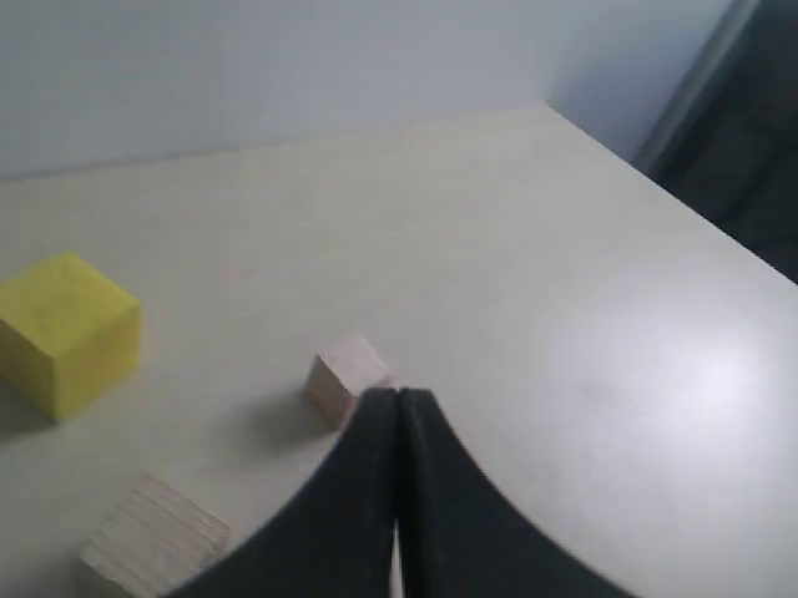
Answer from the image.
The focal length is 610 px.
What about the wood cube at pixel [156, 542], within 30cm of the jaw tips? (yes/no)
yes
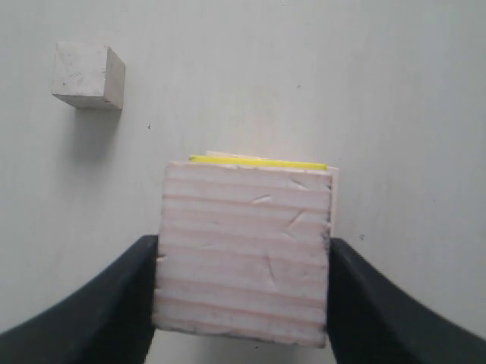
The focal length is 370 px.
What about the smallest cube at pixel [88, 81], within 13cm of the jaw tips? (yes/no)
no
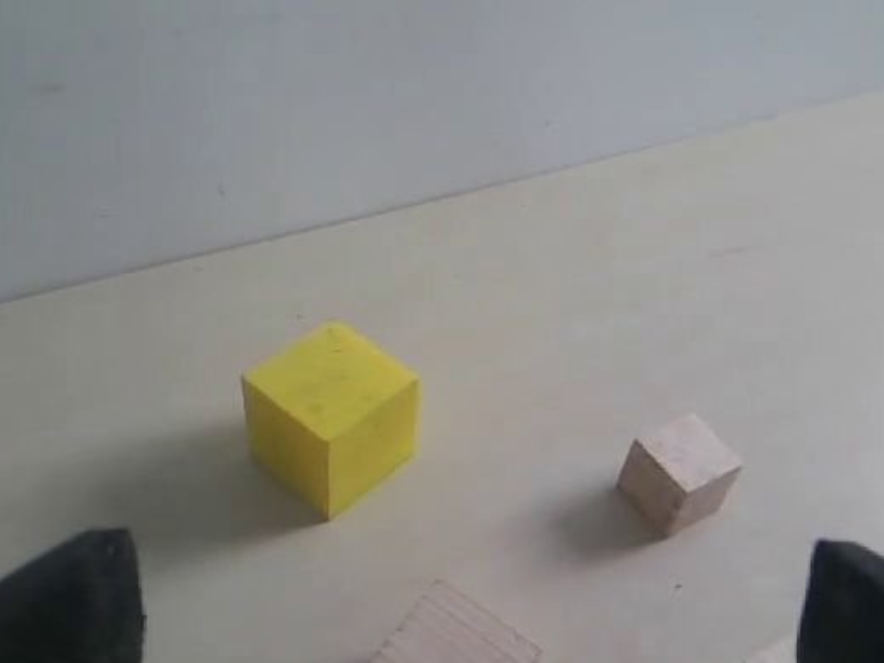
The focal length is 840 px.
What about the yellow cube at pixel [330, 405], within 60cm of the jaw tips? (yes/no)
yes
